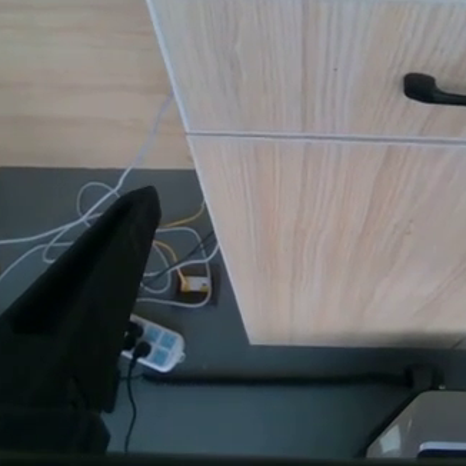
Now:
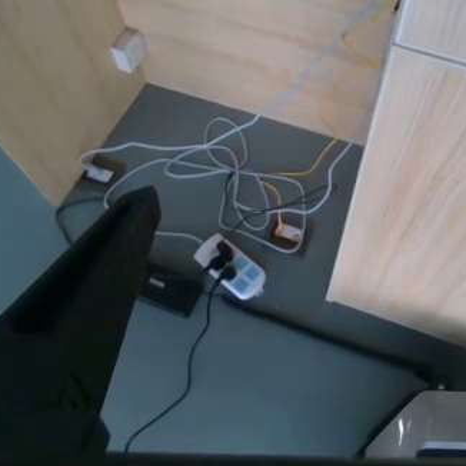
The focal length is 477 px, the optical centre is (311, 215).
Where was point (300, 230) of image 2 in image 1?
[206, 278]
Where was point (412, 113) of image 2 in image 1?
[241, 186]
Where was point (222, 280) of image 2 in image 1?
[138, 359]
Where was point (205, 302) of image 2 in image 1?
[125, 389]
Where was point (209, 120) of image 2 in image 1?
[78, 189]
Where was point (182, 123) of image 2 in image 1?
[48, 201]
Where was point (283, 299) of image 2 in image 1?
[208, 357]
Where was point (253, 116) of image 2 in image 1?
[124, 171]
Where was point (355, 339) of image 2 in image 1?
[292, 374]
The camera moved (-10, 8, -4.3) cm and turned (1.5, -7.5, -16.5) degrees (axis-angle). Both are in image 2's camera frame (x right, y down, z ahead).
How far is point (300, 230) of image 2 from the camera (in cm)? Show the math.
Match in image 1: (206, 278)
Lens distortion: small
Corrected for the turn = (206, 278) rotated by (-1.5, 7.5, 16.5) degrees = (254, 266)
Disparity in x = 254 − 300 = -46 px
Pixels from centre = 254 − 311 = -57 px
Depth = (focal length × move right − pixels from centre × move ahead) ÷ disparity = (477 × (-10) − (-57) × (-4.3)) ÷ (-46) = (-4770 − 245.1) ÷ (-46) = -5015.1 ÷ (-46) = 109.0 cm
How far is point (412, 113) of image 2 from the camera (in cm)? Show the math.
Match in image 1: (241, 186)
Lens distortion: small
Corrected for the turn = (241, 186) rotated by (-1.5, 7.5, 16.5) degrees = (312, 189)
Disparity in x = 312 − 412 = -100 px
Pixels from centre = 312 − 311 = 1 px
Depth = (focal length × move right − pixels from centre × move ahead) ÷ disparity = (477 × (-10) − 1 × (-4.3)) ÷ (-100) = (-4770 − (-4.3)) ÷ (-100) = -4765.7 ÷ (-100) = 47.7 cm
